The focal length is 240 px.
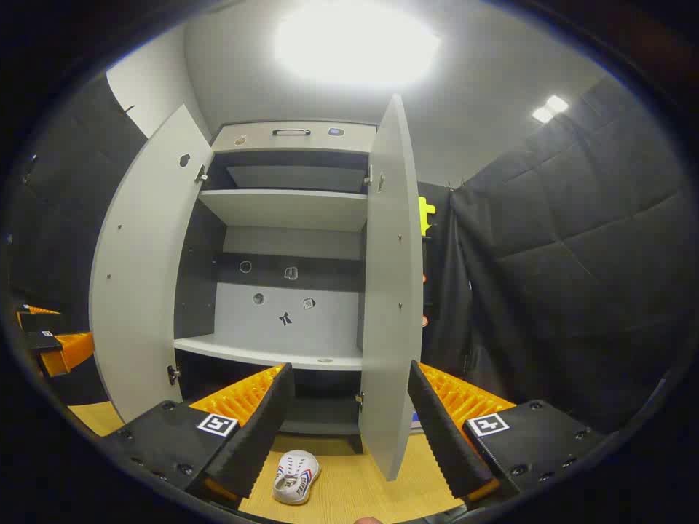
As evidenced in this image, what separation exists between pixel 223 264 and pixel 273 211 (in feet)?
0.947

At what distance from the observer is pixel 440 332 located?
1024 mm

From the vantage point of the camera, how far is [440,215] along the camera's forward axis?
1.199m

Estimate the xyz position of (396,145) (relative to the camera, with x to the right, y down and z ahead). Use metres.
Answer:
(0.073, -0.207, 0.320)

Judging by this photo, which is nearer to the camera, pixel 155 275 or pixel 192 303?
pixel 155 275

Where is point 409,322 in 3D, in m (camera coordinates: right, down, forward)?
(0.061, 0.069, 0.224)

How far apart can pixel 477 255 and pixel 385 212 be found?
84.9 centimetres

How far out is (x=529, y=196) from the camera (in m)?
0.691

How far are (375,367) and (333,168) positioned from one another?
616 millimetres

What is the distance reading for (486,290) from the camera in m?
0.930

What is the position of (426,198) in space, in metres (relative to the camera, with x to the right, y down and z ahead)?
(0.430, -0.408, 1.220)

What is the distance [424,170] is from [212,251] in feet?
4.198

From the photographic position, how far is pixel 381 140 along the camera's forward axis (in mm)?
438

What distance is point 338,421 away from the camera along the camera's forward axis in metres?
0.435

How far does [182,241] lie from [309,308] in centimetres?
44.9

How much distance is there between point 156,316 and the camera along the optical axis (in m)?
0.360

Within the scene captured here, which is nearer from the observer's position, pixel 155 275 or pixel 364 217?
pixel 155 275

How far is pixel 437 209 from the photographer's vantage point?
1.209 m

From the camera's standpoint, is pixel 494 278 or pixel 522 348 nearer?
pixel 522 348

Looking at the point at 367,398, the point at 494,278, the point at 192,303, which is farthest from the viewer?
the point at 494,278

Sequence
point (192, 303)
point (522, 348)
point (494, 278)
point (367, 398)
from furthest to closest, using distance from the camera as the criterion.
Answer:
point (494, 278) > point (522, 348) > point (192, 303) > point (367, 398)

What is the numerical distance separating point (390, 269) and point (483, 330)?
35.07 inches

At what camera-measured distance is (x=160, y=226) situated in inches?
14.66
